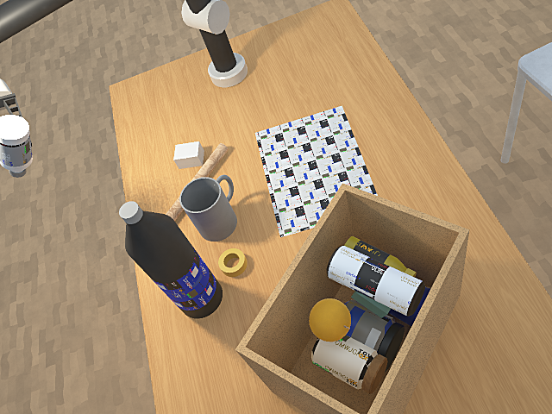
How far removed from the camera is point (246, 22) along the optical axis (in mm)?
2693

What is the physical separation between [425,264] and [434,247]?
6.7cm

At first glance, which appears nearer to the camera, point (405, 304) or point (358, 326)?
point (405, 304)

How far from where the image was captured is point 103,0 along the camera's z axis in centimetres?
312.8

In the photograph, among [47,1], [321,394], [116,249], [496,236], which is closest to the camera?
[321,394]

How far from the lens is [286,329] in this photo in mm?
810

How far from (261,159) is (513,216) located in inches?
40.62

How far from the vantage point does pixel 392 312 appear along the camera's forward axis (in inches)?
34.26

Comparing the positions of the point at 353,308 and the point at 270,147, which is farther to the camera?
the point at 270,147

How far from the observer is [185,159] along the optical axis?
3.889 ft

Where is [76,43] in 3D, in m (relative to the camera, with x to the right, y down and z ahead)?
(-1.114, -0.912, 2.939)

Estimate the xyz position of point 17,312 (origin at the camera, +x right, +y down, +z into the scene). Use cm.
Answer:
(-98.7, 40.4, 201.3)

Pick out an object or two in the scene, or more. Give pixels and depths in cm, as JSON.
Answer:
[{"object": "bottle", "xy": [15, 145], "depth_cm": 90.4}]

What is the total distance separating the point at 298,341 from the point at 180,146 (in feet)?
1.817

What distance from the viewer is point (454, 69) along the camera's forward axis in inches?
86.42

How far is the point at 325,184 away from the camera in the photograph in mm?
1099

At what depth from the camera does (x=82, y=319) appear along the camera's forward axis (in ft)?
6.334

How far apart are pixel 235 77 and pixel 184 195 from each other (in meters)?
0.413
